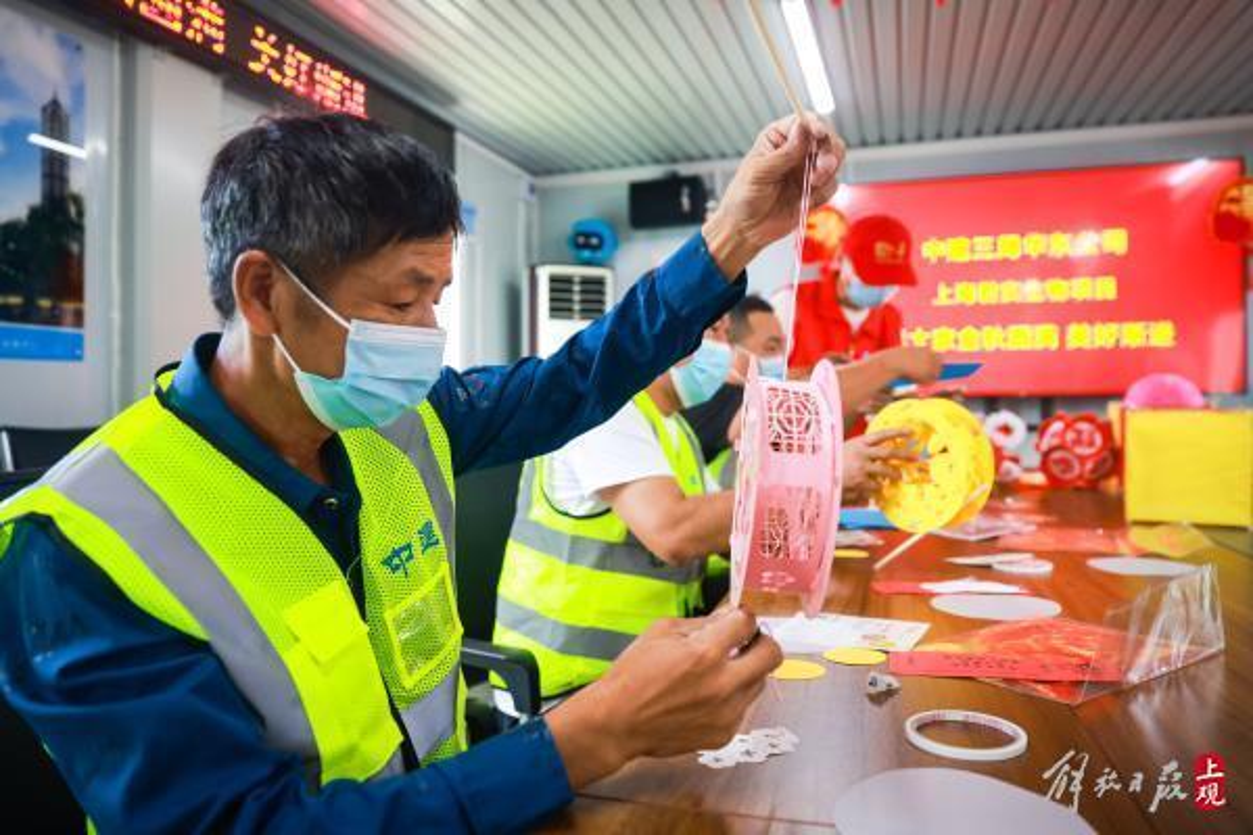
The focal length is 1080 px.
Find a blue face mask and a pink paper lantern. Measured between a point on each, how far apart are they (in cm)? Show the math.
Blue face mask: pixel (370, 372), depth ≈ 84.5 cm
Pink paper lantern: pixel (788, 487), depth ≈ 74.7 cm
Gap across the image ≈ 32.4 cm
Depth gap = 84.5 − 74.7 = 9.8 cm
Total distance = √(gap across the image² + depth gap²) = √(32.4² + 9.8²) = 33.8 cm
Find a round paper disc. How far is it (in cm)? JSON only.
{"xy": [997, 606], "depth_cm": 118.8}
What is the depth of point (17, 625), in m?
0.686
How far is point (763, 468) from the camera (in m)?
0.738
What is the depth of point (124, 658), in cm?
68.2
